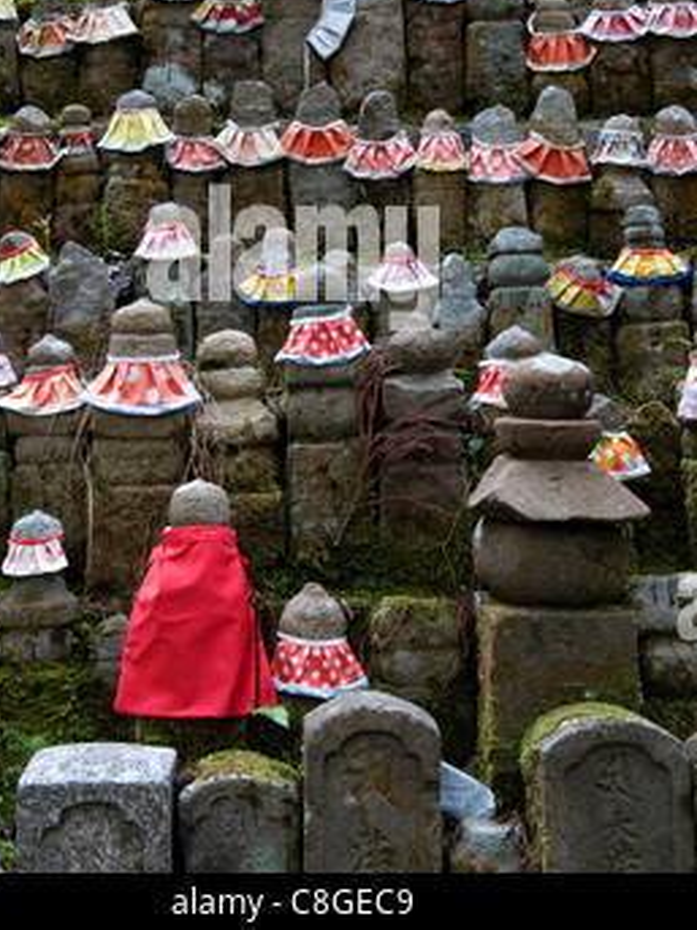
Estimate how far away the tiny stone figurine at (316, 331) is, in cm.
491.4
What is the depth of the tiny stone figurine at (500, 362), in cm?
516.0
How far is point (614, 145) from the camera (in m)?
6.586
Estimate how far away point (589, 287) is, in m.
5.898
